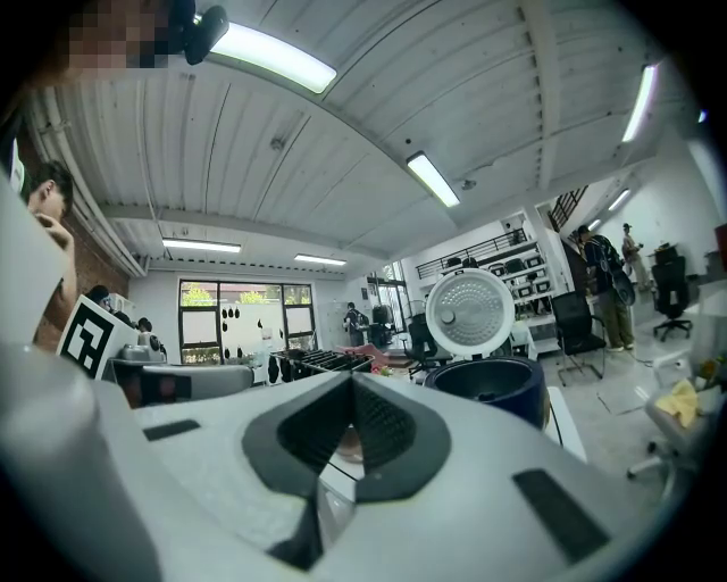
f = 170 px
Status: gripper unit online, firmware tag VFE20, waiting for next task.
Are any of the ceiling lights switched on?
Yes, several are lit.
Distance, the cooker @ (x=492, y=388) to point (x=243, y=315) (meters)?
4.59 m
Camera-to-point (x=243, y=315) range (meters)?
3.77 m
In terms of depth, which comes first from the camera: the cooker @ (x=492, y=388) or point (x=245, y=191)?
the cooker @ (x=492, y=388)
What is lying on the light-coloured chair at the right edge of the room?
A yellow cloth-like item.
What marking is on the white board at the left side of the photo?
It has a black and white square marker pattern, like a printed tag.
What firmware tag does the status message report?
The status message reports firmware tag VFE20.
